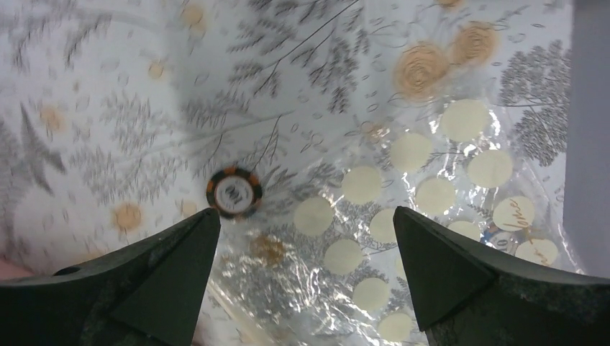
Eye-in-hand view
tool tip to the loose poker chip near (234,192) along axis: 2.1 in
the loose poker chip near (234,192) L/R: left
